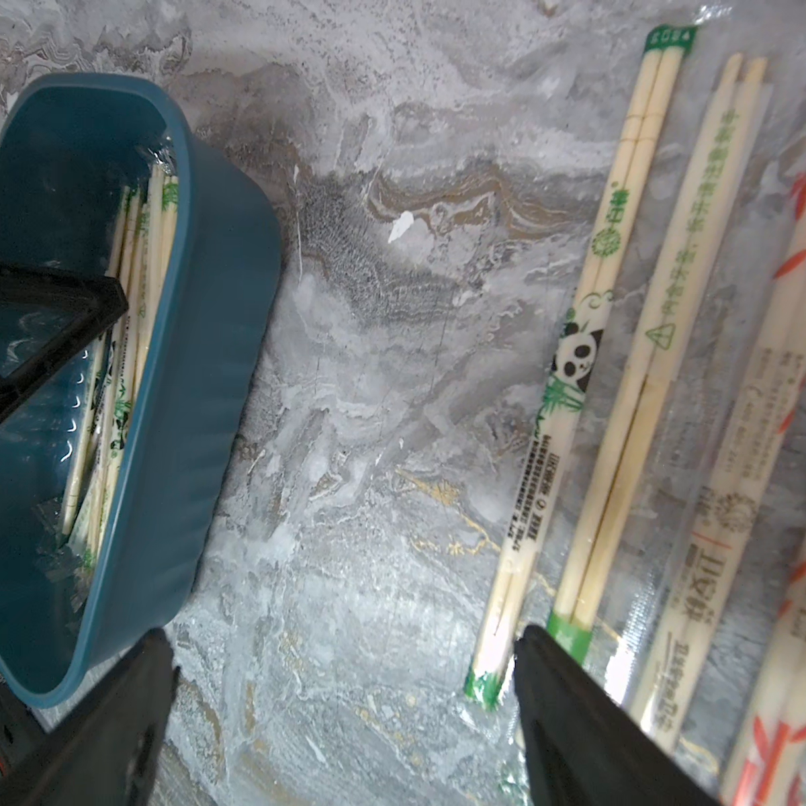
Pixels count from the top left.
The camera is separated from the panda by 137 mm.
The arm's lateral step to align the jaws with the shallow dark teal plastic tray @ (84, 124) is 132 mm to the left.
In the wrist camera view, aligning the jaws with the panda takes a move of 69 mm to the right and 39 mm up.
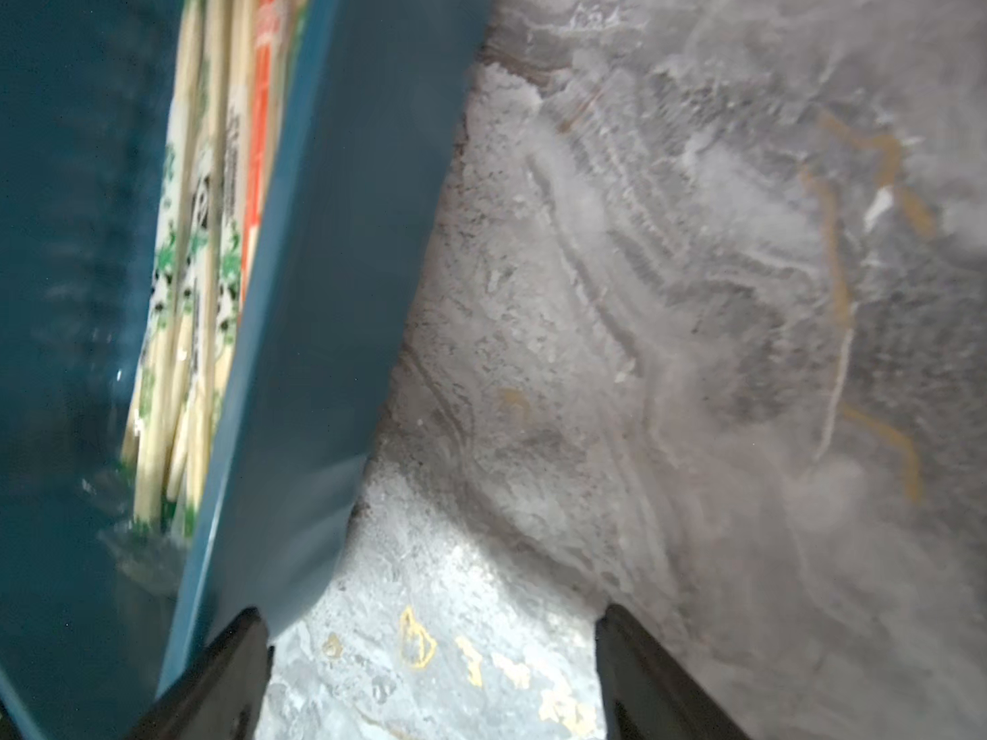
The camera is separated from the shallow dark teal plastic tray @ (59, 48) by 152 mm.
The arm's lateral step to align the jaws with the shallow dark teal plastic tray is 128 mm to the left.
